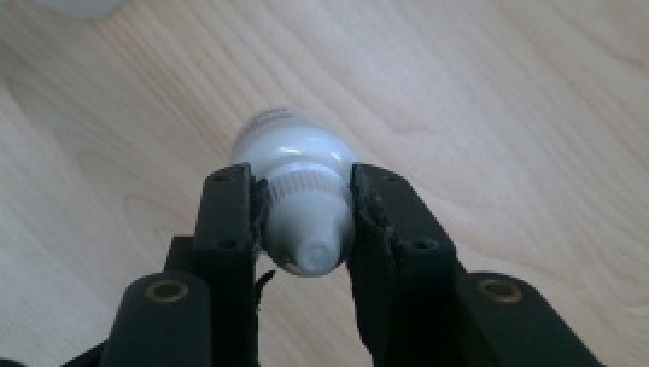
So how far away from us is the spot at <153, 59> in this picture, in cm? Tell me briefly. Depth: 23.2 cm.
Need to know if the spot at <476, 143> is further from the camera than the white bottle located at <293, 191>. yes
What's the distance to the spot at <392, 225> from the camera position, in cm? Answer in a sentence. The spot at <392, 225> sits about 8.7 cm away.
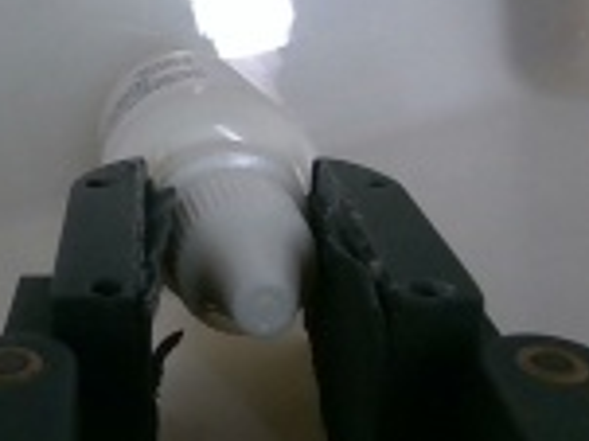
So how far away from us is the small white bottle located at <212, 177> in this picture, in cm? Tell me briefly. Depth: 10.9 cm.
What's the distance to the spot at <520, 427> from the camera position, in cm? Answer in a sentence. The spot at <520, 427> sits about 6.8 cm away.
